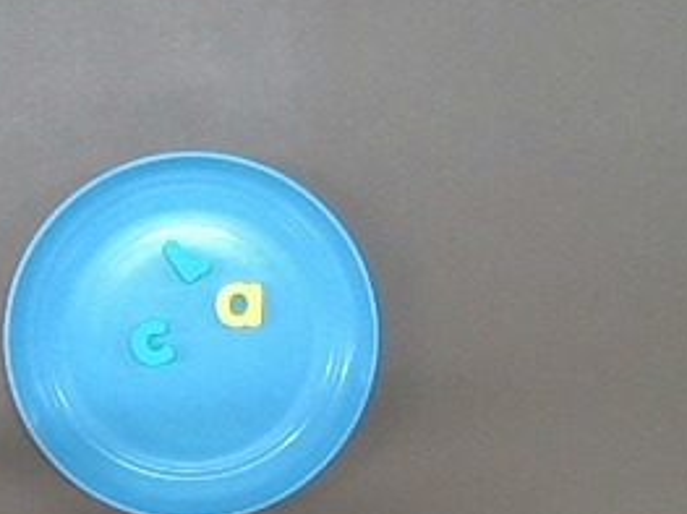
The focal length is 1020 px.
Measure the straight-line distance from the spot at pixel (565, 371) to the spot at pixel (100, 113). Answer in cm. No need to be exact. I get 30 cm.
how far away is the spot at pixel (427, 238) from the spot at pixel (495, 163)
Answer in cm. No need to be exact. I'd say 6 cm.
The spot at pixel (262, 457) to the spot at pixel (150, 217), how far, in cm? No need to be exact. About 14 cm apart.
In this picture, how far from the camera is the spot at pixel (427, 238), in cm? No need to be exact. Somewhere near 58 cm.
